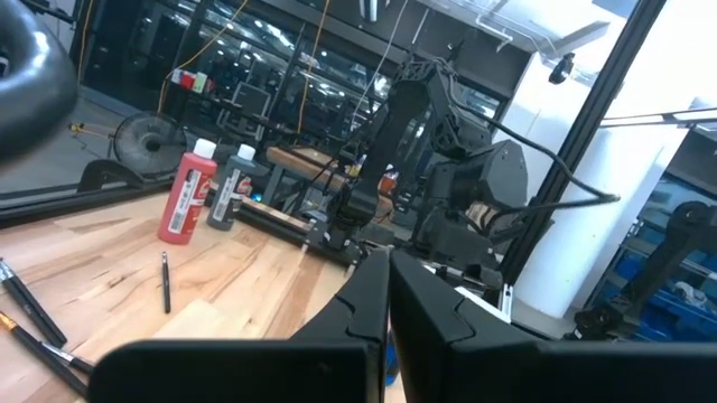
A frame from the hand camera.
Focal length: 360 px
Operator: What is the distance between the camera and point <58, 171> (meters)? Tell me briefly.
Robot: 2.58 m from the camera.
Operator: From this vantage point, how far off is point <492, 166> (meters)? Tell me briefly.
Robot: 0.40 m from the camera.
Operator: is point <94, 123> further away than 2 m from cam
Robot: Yes
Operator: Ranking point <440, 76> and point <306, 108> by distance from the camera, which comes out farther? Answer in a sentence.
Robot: Point <306, 108> is deeper.
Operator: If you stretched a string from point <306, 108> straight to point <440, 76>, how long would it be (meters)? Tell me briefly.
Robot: 3.76 m or so.
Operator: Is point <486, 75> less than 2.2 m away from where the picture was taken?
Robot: No
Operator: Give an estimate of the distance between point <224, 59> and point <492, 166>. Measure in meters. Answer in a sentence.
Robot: That's roughly 4.35 m.
